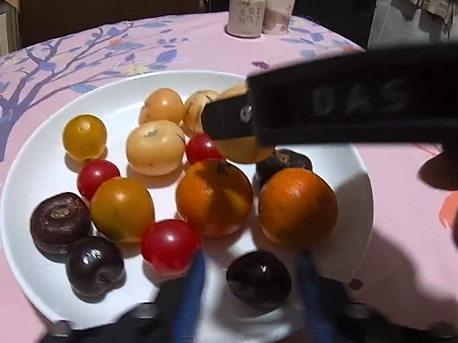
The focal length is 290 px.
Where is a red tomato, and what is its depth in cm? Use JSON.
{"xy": [170, 246], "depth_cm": 13.6}
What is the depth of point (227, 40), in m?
0.449
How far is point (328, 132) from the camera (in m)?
0.055
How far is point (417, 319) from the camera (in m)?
0.153
